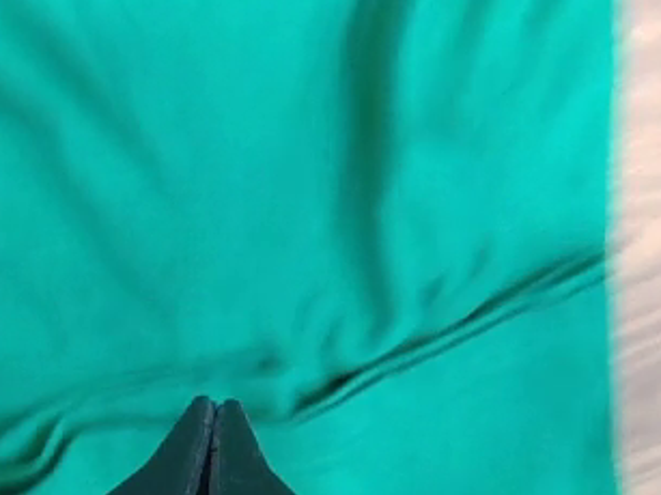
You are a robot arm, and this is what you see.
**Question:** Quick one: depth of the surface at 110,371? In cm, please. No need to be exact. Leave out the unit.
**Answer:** 22

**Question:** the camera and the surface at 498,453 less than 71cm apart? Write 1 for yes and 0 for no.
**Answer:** 1

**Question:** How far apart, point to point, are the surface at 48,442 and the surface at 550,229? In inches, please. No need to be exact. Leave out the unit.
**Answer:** 7

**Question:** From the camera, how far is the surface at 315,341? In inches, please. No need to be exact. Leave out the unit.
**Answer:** 10

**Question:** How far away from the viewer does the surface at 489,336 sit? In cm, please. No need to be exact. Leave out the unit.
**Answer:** 28

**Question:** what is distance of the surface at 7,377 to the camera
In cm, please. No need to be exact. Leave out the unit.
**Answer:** 20

